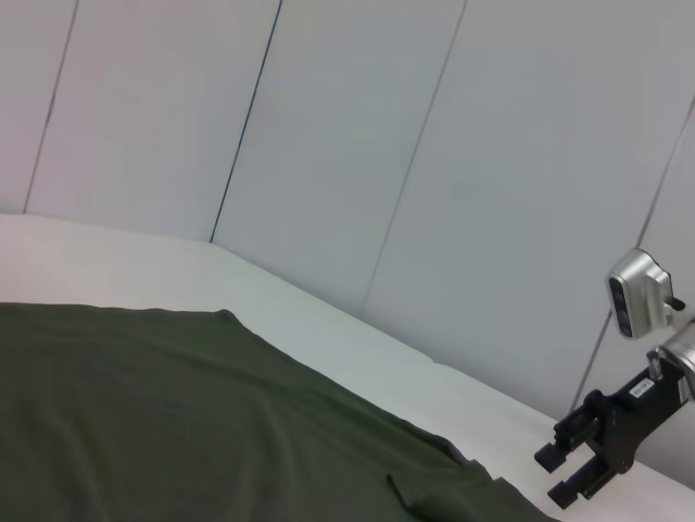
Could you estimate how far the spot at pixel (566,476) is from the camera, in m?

Looks like 0.718 meters.

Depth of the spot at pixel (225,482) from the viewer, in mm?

I'd say 462 millimeters.

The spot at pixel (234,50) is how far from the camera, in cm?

About 123.2 centimeters.

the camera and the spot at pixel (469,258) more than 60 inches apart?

no

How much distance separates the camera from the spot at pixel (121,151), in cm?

112.6 centimeters, roughly.

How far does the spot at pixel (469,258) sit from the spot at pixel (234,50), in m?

It's about 0.587 meters.

